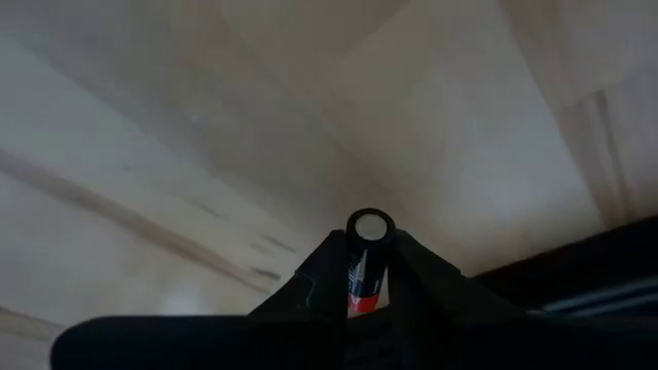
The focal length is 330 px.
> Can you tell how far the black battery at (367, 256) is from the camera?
It's about 10.1 cm away.
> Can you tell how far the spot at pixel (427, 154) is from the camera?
It's about 10.6 cm away.
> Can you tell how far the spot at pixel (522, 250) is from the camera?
It's about 13.9 cm away.
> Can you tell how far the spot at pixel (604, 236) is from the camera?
It's about 12.7 cm away.
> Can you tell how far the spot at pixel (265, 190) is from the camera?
It's about 12.0 cm away.
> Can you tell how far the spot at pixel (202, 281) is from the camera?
It's about 16.5 cm away.
